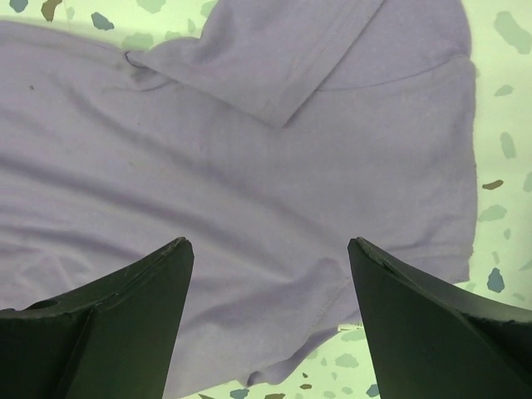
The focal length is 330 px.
the cloth near (298, 130) lateral side vs the fingertips: right
forward distance from the gripper tips along the gripper's axis to the cloth near (298, 130) (cm): 10.4
